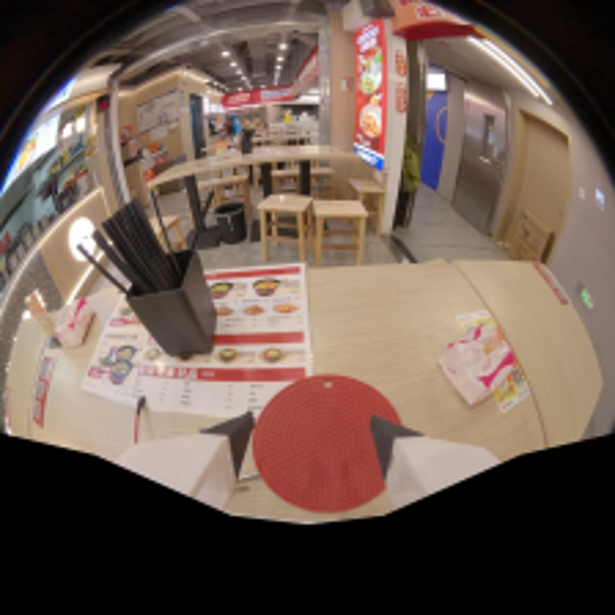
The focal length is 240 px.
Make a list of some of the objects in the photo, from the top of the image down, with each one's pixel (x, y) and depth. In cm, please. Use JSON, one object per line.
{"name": "wooden stool", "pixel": [328, 174], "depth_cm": 200.9}
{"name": "wooden stool", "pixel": [363, 185], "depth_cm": 174.9}
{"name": "wooden stool", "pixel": [218, 185], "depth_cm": 199.3}
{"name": "wooden stool", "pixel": [273, 204], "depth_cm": 141.6}
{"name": "wooden stool", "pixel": [352, 210], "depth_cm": 137.9}
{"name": "black trash bin", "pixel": [231, 223], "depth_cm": 175.8}
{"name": "wooden stool", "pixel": [171, 223], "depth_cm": 141.4}
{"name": "black chopstick", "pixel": [138, 281], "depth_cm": 24.9}
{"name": "paper menu", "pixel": [262, 339], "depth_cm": 34.4}
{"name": "pink white tissue pack", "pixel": [476, 363], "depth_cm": 25.2}
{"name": "red round mat", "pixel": [311, 443], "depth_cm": 23.9}

